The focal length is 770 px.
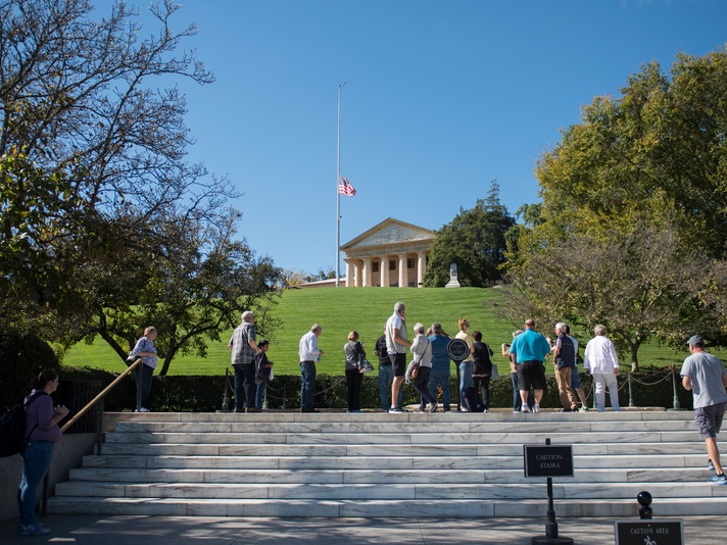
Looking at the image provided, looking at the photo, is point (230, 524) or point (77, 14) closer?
point (230, 524)

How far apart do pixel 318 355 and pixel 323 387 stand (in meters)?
8.03

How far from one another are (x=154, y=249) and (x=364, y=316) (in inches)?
1462

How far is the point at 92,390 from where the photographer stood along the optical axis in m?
12.9

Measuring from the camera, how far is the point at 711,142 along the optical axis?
34.2 meters

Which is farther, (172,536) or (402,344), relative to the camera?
(402,344)

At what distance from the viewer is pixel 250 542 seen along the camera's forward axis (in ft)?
27.3

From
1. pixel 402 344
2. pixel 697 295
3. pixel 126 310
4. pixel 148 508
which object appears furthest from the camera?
pixel 697 295

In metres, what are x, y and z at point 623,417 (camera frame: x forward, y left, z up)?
(13.85, -4.67, -2.61)

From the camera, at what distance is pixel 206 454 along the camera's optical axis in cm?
1236

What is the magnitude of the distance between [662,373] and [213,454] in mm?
16496

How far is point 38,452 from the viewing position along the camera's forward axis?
8.84 meters

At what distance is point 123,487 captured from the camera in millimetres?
11124

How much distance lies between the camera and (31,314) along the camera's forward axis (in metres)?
19.3

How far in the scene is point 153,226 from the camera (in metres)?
12.6

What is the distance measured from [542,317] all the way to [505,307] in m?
3.07

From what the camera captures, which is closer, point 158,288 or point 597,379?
point 597,379

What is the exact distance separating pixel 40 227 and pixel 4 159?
1.28 meters

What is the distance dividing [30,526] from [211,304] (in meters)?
17.2

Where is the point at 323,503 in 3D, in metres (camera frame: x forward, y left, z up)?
(10.58, 0.55, -3.18)

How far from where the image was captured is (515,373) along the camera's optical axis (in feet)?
55.8

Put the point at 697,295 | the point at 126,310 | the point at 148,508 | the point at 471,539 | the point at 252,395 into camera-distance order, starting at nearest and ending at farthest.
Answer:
the point at 471,539
the point at 148,508
the point at 252,395
the point at 126,310
the point at 697,295

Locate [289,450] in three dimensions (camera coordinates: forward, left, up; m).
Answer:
(12.39, 1.19, -2.87)
